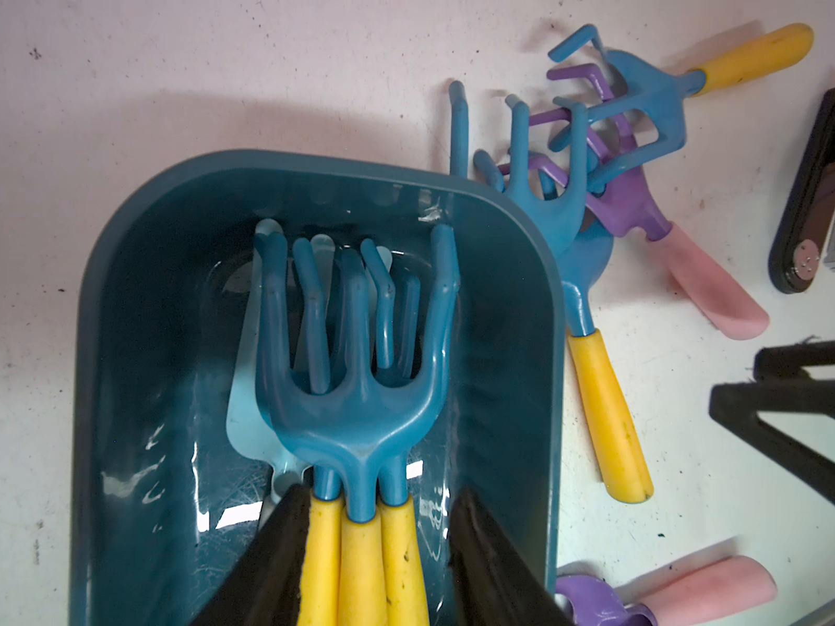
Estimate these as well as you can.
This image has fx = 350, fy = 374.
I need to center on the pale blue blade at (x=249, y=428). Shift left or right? left
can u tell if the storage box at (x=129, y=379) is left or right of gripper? left
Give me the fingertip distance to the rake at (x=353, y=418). approximately 4.8 cm
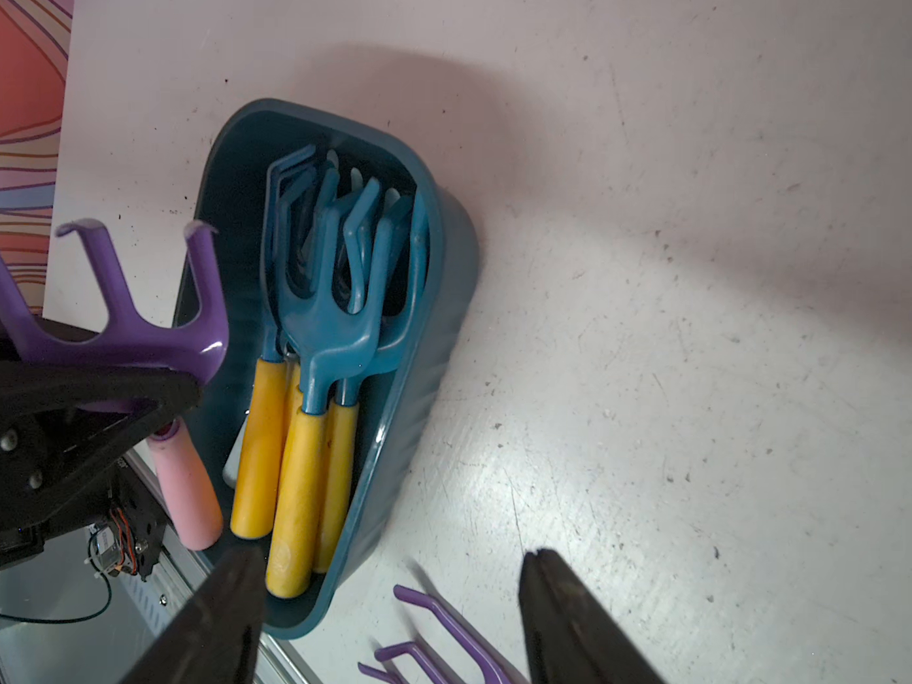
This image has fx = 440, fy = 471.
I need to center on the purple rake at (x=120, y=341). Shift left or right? left
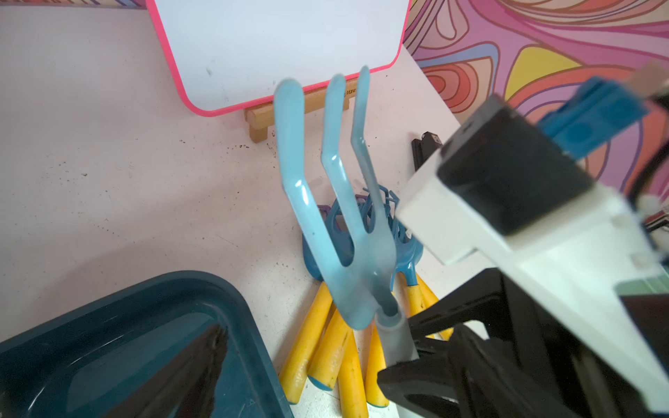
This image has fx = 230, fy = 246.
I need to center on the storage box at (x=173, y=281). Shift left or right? left
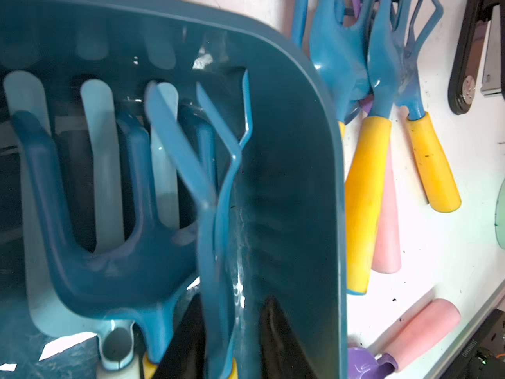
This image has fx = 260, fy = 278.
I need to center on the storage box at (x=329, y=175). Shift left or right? right
